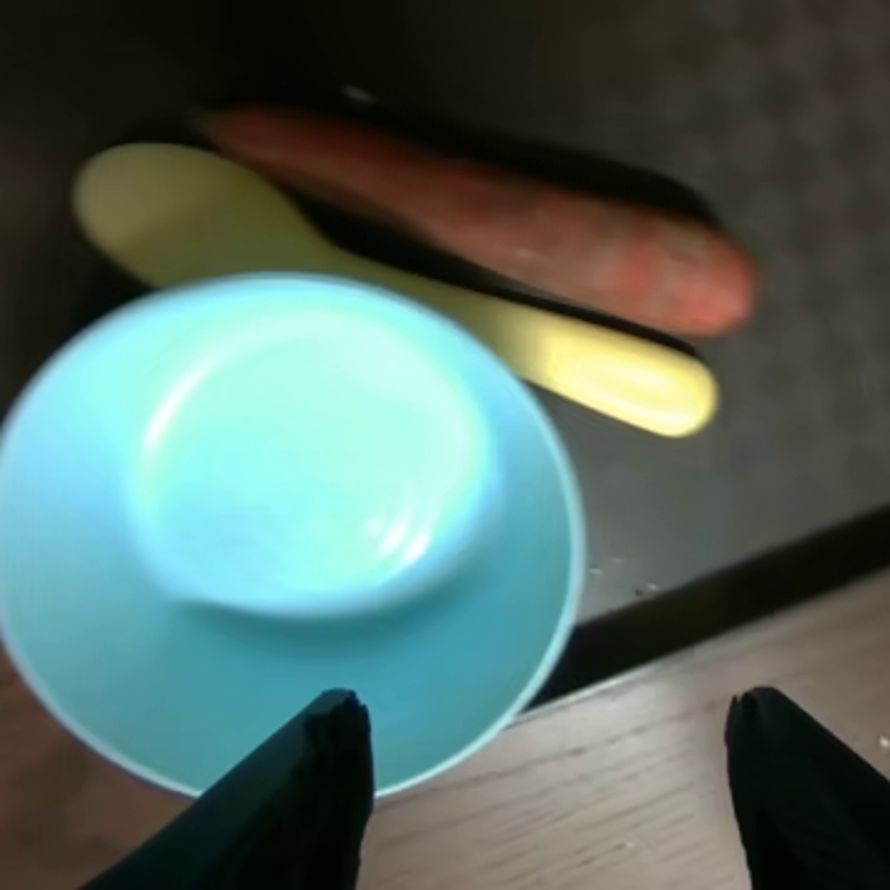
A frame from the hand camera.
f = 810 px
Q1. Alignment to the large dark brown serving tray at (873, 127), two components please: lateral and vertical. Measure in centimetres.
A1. 8.6 centimetres right and 5.6 centimetres up in the tool frame.

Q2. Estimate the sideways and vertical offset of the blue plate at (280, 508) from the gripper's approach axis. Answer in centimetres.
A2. To line the gripper up with the blue plate at (280, 508) in its own frame, it should move 6.7 centimetres left and 3.4 centimetres down.

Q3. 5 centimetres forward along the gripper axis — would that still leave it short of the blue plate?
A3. Yes.

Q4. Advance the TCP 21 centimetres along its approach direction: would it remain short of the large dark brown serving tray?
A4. No.

